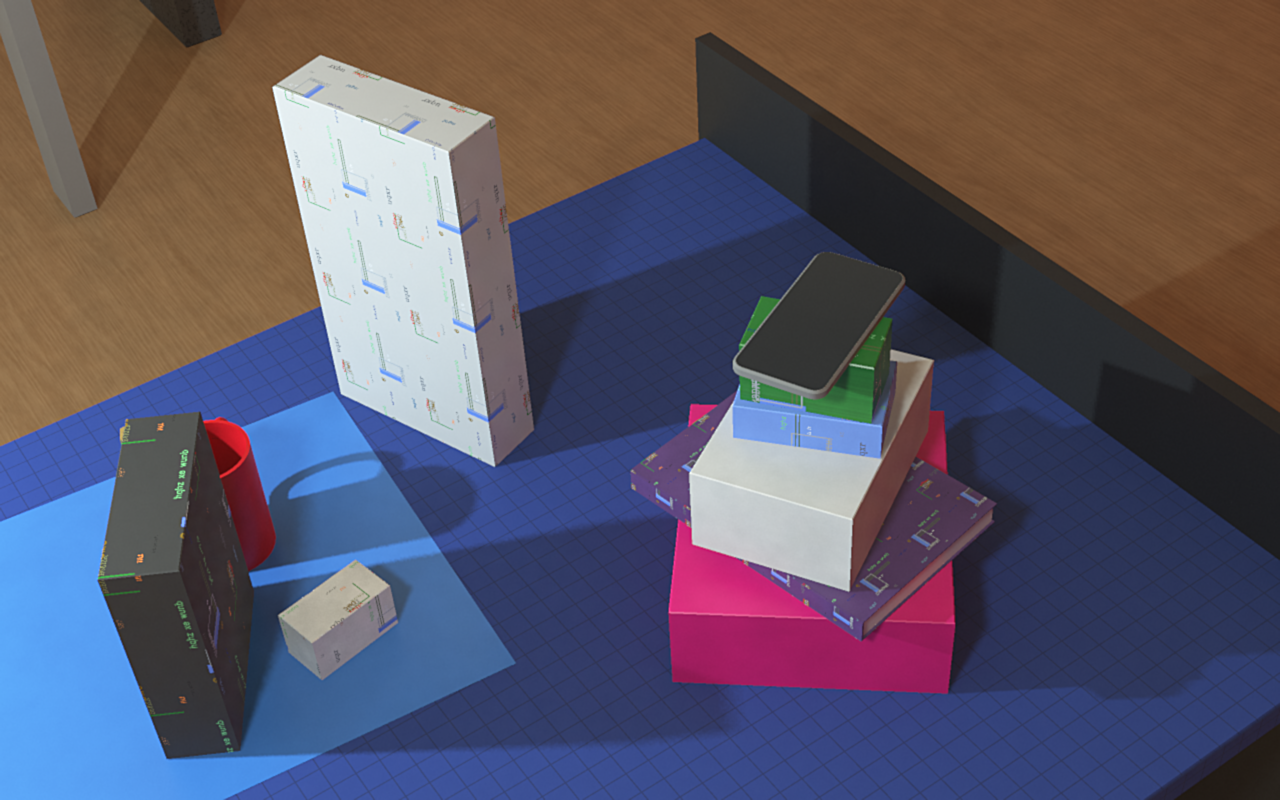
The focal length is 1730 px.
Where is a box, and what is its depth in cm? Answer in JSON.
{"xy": [179, 585], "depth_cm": 119.5}
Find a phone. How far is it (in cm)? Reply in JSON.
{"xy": [819, 325], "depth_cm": 123.5}
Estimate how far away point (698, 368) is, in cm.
162.5
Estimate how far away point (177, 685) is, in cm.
126.5
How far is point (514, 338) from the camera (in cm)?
149.0
